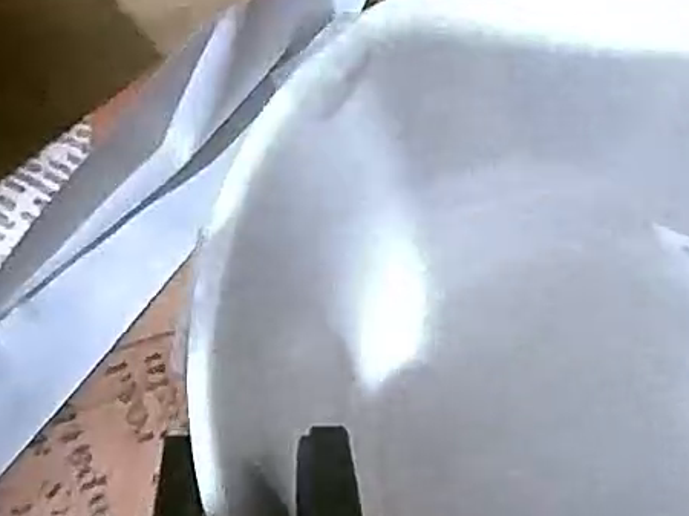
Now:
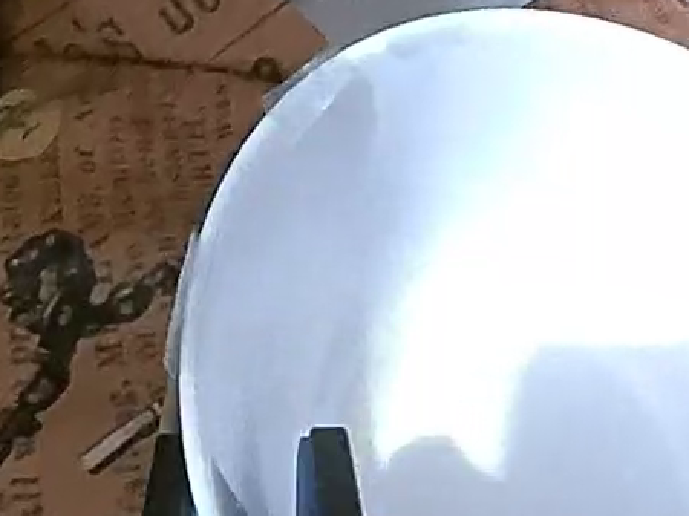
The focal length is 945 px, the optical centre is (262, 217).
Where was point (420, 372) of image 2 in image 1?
out of view
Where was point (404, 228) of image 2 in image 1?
out of view
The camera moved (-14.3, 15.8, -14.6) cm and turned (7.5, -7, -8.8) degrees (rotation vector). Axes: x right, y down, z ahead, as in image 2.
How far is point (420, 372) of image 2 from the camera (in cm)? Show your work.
In image 1: out of view, so can't triangulate
Depth ≈ 17.0 cm
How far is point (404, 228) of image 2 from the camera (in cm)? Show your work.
In image 1: out of view, so can't triangulate
Depth ≈ 17.0 cm
